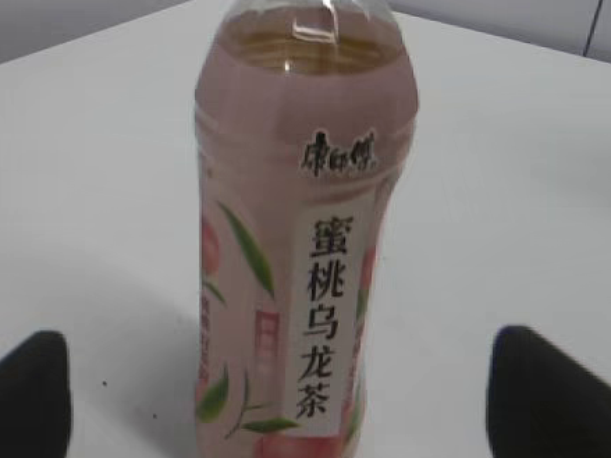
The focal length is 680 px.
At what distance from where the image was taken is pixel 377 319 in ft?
1.09

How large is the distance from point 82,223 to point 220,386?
19.3 centimetres

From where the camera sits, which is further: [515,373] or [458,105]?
[458,105]

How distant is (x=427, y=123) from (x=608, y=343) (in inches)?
8.62

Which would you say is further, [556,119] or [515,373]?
[556,119]

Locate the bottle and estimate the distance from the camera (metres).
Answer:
(298,242), 0.191 metres

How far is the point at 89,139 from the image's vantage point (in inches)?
18.16

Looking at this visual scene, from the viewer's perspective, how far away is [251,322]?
20.7cm

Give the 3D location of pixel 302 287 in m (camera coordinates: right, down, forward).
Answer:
(-0.001, 0.017, 0.200)

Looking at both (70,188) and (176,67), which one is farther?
(176,67)

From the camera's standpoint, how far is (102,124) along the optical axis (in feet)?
1.57

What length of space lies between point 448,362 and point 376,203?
14.6cm

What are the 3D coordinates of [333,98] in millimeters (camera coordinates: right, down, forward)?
(7, -33, 171)

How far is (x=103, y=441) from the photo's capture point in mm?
266

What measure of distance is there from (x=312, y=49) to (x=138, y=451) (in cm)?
17.2

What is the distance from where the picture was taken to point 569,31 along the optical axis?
2.116 feet

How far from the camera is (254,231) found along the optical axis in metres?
0.19

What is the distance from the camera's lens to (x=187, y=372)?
298 mm
